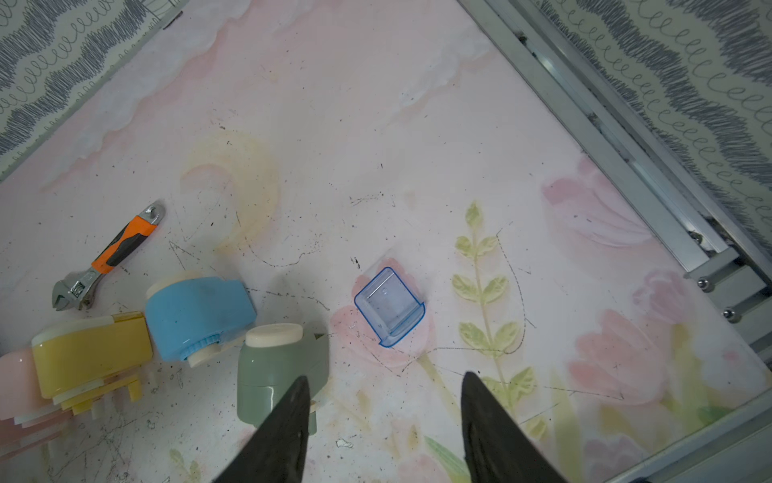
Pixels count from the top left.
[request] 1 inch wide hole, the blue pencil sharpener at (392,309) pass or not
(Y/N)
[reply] N
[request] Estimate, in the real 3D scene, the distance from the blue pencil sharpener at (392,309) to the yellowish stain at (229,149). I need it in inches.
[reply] That's roughly 11.0 inches.
